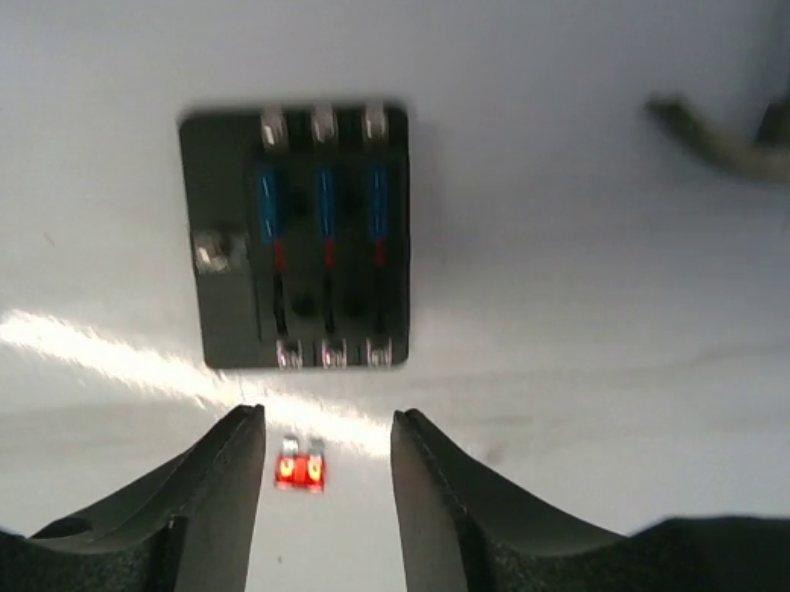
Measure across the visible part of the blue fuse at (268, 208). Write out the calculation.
True size: about 2.0 cm
Endpoints: (267, 168), (270, 240)
Apparent size = sqrt((270 - 267)^2 + (240 - 168)^2) = 72 px
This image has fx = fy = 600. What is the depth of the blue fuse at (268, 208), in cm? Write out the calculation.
Depth = focal length * true size / apparent size = 600 * 2.0 / 72 = 16.7 cm
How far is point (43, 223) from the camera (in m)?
0.198
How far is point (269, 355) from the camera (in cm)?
20.4
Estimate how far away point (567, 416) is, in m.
0.212
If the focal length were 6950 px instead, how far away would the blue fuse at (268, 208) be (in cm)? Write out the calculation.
Depth = focal length * true size / apparent size = 6950 * 2.0 / 72 = 193.1 cm
